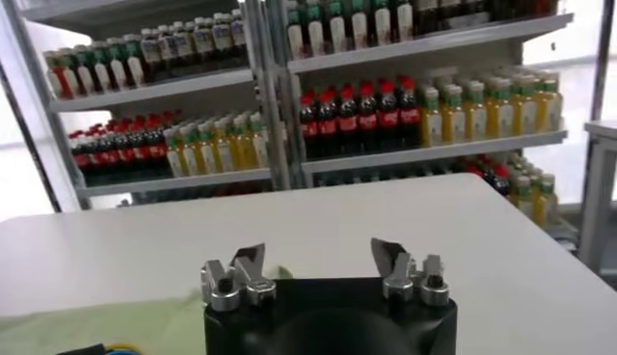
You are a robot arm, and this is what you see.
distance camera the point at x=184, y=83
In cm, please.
115 centimeters

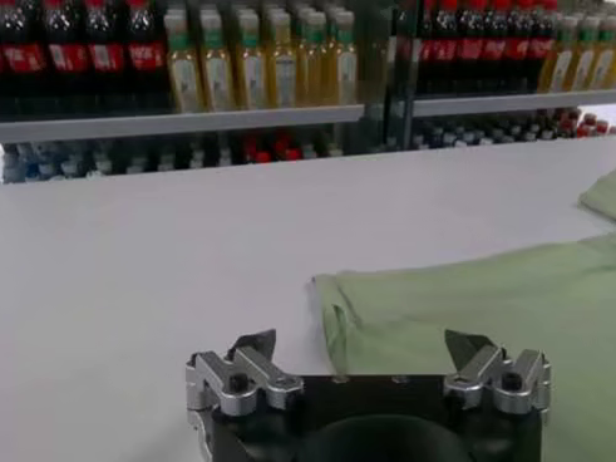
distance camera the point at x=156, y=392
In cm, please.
25 centimeters

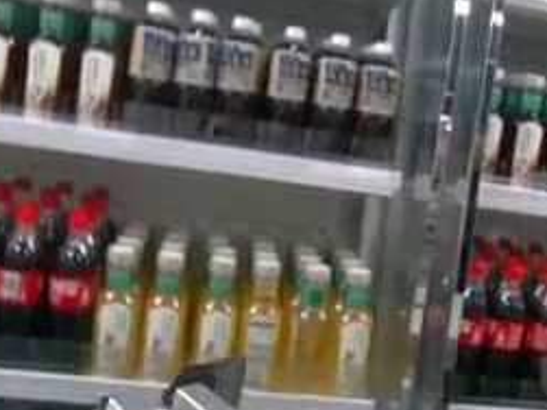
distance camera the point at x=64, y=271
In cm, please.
108 centimeters

